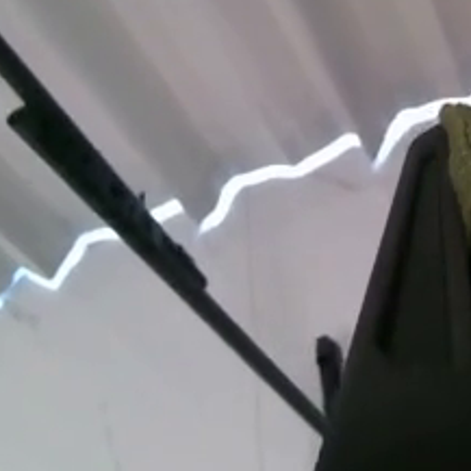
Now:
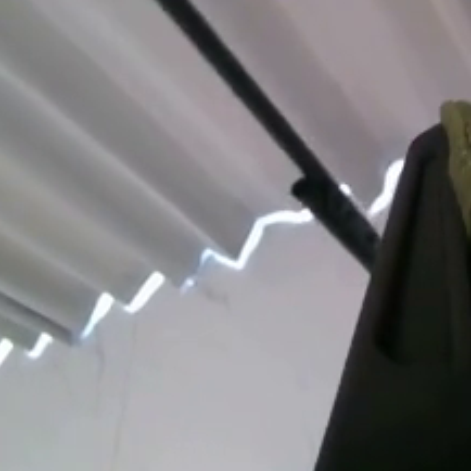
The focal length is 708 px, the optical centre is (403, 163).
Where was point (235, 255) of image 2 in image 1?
[51, 274]
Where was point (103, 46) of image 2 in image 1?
out of view
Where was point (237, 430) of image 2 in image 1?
[25, 466]
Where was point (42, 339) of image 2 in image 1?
out of view
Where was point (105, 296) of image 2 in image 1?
out of view
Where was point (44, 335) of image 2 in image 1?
out of view
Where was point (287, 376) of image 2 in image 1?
[90, 404]
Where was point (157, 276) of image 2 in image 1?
out of view
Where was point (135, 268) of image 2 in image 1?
out of view
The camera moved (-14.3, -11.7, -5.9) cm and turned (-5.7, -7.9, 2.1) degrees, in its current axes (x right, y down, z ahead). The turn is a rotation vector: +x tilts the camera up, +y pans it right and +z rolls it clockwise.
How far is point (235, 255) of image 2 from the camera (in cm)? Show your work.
Match in image 1: (51, 274)
Lens distortion: small
Without the rotation = (51, 274) rotated by (5.7, 7.9, -2.1) degrees = (171, 209)
Parallax in x = 171 − 235 = -64 px
Pixels from centre = 171 − 403 = -232 px
Depth = (focal length × move right − pixels from centre × move ahead) ÷ parallax = (708 × (-14.3) − (-232) × (-5.9)) ÷ (-64) = (-10124.4 − 1368.8) ÷ (-64) = -11493.2 ÷ (-64) = 179.6 cm
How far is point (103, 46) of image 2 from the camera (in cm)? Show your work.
Match in image 1: out of view, so can't triangulate
Depth by eye ≈ 134.8 cm
